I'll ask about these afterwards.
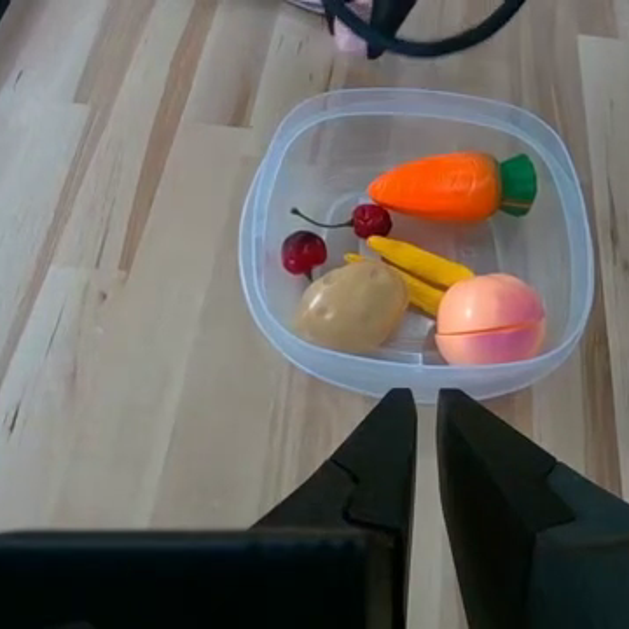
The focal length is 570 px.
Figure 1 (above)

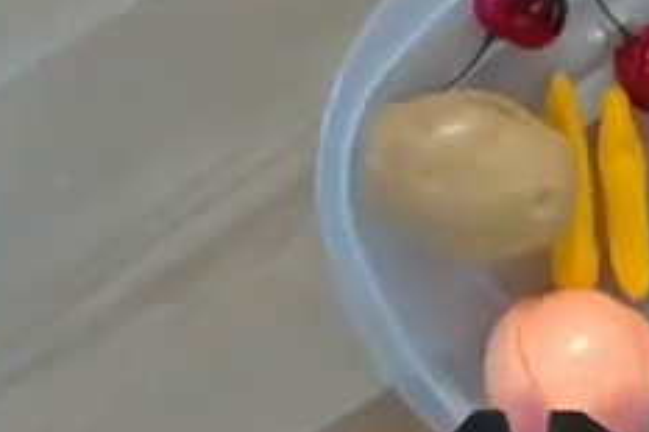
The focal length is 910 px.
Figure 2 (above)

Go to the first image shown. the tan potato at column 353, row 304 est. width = 4.7 cm.
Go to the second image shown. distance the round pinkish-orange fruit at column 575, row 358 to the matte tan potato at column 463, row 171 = 6.4 cm.
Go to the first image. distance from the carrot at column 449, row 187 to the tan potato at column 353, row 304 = 8.7 cm.
